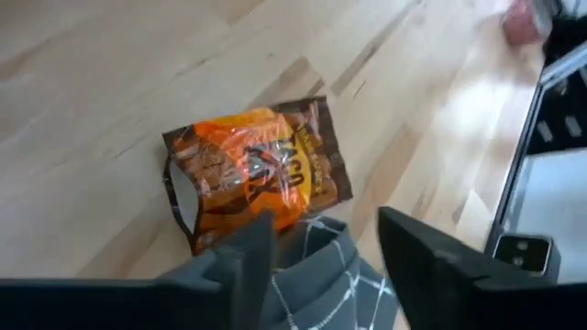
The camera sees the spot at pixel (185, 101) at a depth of 169 millimetres.
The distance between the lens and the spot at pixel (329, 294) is 134 millimetres.
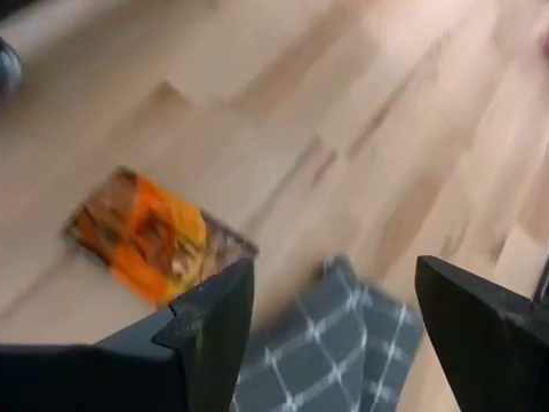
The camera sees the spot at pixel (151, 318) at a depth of 71 millimetres.
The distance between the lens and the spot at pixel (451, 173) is 372 millimetres.
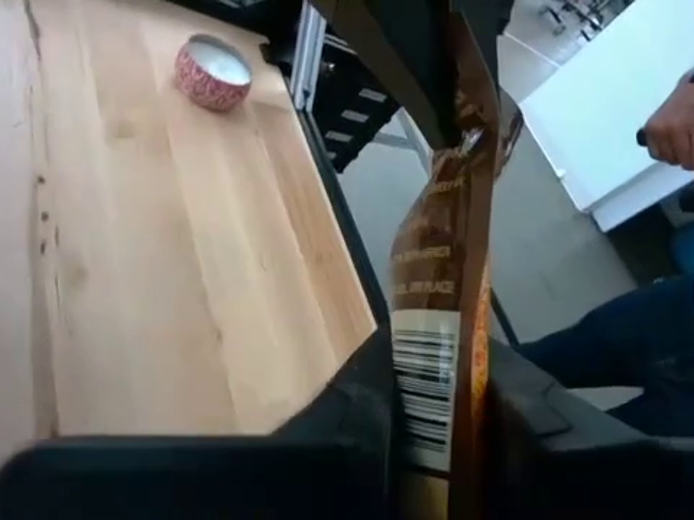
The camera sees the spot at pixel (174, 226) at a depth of 338 millimetres.
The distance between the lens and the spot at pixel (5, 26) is 347 millimetres.
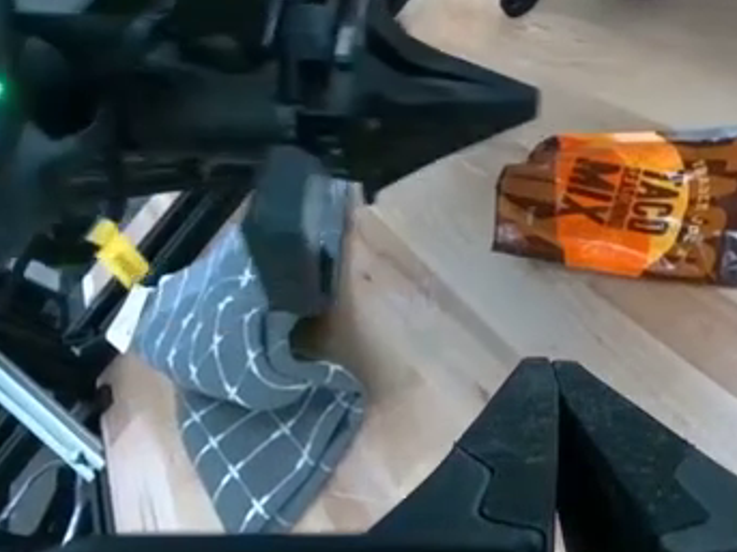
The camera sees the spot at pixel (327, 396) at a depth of 392 millimetres.
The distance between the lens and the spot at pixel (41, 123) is 232 millimetres.
